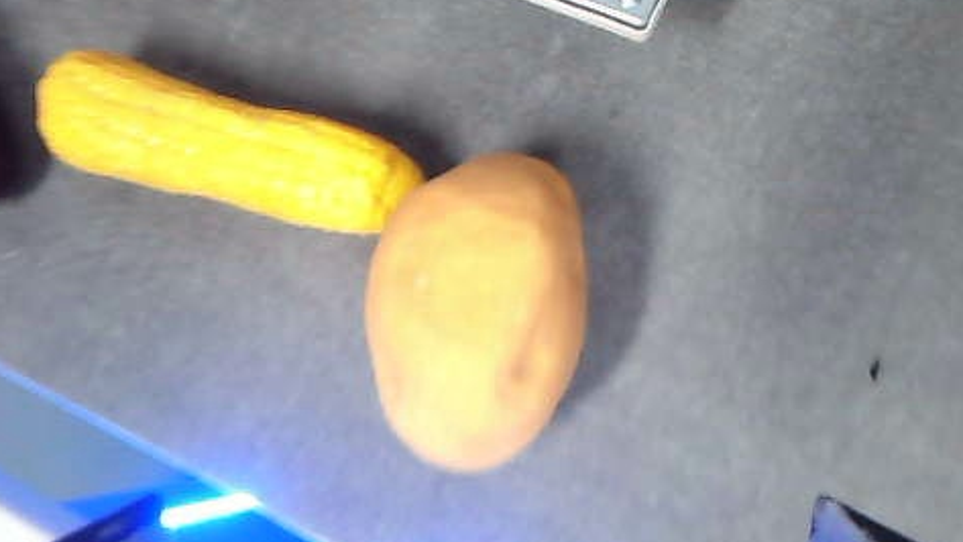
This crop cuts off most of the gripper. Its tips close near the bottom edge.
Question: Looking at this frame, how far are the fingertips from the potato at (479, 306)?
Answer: Around 4 in, I'd say.

